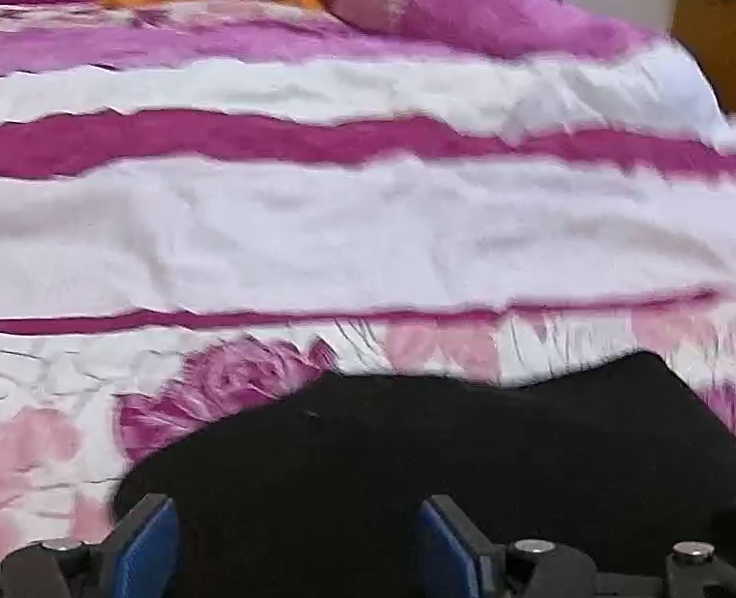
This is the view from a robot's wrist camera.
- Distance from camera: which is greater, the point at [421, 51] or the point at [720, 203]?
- The point at [421, 51].
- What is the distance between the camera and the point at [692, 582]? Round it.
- Around 9 centimetres.
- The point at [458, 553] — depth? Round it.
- Around 12 centimetres.
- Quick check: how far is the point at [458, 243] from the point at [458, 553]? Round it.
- Around 34 centimetres.
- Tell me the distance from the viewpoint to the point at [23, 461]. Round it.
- Around 25 centimetres.
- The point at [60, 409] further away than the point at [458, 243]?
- Nope.
